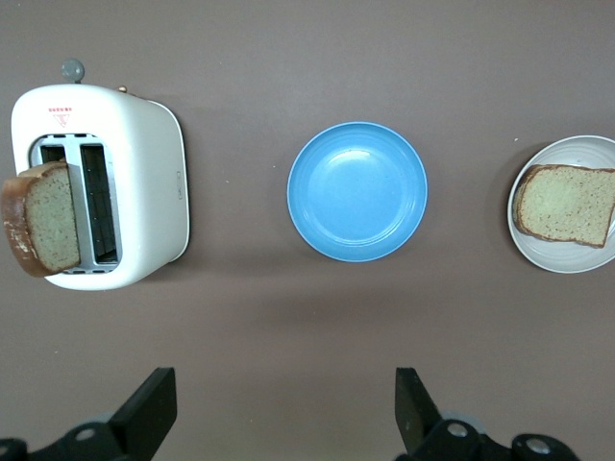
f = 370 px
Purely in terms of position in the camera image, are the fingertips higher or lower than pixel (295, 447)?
Higher

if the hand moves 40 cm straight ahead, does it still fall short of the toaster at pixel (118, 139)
No

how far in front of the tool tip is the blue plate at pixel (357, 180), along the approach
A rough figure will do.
15 in

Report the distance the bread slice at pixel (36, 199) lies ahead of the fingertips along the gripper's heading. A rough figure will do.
7 in

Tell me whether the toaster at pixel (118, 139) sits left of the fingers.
Yes

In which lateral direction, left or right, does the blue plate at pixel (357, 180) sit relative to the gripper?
Right

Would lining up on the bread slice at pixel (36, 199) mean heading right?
No

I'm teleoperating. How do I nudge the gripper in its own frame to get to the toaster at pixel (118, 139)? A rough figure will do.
Left: 7 in; up: 6 in; forward: 9 in

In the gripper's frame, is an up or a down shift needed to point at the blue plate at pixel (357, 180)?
Up

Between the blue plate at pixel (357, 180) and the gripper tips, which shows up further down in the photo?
The gripper tips

